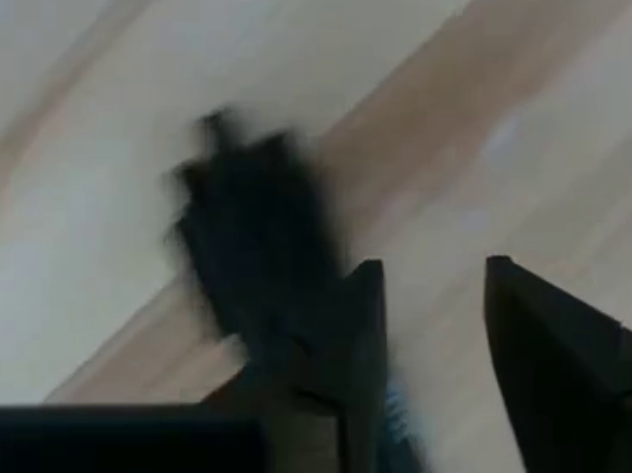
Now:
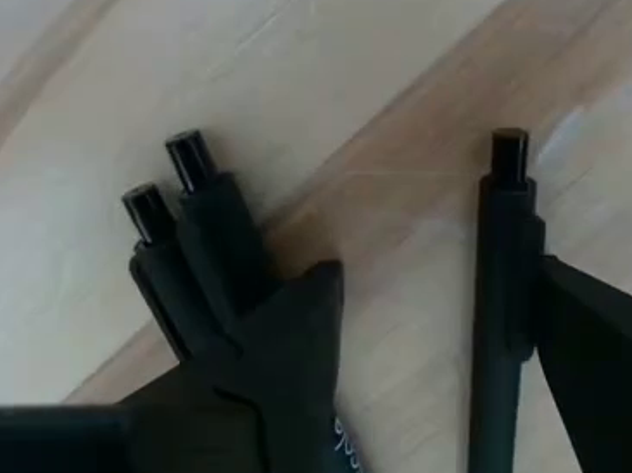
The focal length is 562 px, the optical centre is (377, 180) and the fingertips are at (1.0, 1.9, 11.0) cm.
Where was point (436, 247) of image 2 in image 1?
[408, 222]
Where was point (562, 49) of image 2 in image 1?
[510, 47]
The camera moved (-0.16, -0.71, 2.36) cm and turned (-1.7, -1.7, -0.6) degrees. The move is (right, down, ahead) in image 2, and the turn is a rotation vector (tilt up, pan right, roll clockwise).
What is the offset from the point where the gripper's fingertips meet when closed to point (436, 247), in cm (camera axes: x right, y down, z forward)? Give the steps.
In image 1: (408, 222)
Lens distortion: small
Corrected for the turn = (408, 222) rotated by (1.7, 1.7, 0.6) degrees = (424, 206)
Disparity in y = 206 - 247 = -41 px
Pixels from centre = 206 - 180 = 26 px
Depth = (focal length · move down - pixels from centre · move ahead) / disparity = (562 · (-0.71) - 26 · 2.36) / (-41) = (-399.02 - 61.36) / (-41) = -460.38 / (-41) = 11.2 cm
Right of the camera = (x - centre x) · depth / focal length = (436 - 377) · 11.2 / 562 = 1.2 cm
Down from the camera = (y - centre y) · depth / focal length = (247 - 180) · 11.2 / 562 = 1.3 cm
From the fingertips = (right, down, depth) - fingertips = (1.2, 1.3, 11.2) - (1.0, 1.9, 11.0) = (0.2, -0.6, 0.2) cm
Would the fingertips close on that exact spot? yes
